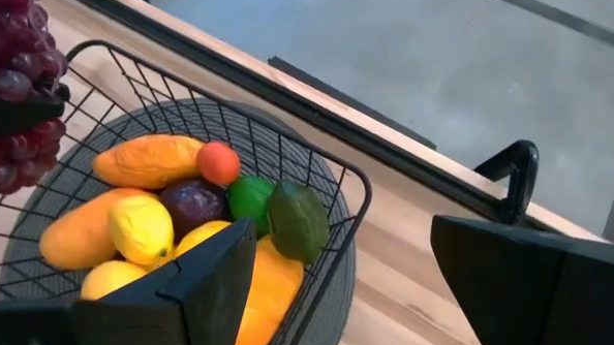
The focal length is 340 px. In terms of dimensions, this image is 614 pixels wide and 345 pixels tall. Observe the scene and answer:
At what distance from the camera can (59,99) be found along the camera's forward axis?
0.266 m

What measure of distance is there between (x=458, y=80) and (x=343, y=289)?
1289mm

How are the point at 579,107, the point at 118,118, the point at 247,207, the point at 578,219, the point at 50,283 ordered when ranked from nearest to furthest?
the point at 247,207, the point at 50,283, the point at 118,118, the point at 578,219, the point at 579,107

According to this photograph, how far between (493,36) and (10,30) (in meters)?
1.659

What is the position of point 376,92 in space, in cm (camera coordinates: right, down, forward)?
(28.5, -32.6, 136.3)

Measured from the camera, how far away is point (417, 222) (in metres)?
0.369

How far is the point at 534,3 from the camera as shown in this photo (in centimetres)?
149.6

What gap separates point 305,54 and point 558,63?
3.552ft

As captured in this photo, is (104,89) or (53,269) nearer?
(53,269)

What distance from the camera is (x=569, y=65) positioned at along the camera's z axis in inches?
54.86

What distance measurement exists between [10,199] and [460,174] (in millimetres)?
512

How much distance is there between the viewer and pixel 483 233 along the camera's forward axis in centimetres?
8.0

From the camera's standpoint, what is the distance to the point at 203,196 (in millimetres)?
328

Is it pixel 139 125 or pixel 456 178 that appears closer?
pixel 456 178

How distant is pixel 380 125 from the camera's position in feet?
1.296

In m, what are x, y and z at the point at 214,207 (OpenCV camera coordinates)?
(-0.090, 0.034, 0.331)

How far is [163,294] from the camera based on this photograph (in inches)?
2.35

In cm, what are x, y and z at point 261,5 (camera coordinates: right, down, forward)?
(-20.8, -75.9, 152.4)

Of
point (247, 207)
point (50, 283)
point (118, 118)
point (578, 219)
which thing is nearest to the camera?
point (247, 207)

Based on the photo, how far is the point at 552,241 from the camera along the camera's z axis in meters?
0.071

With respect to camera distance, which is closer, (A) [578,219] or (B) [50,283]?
(B) [50,283]

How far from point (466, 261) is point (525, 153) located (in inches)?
12.76

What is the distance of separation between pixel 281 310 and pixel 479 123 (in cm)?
127.3
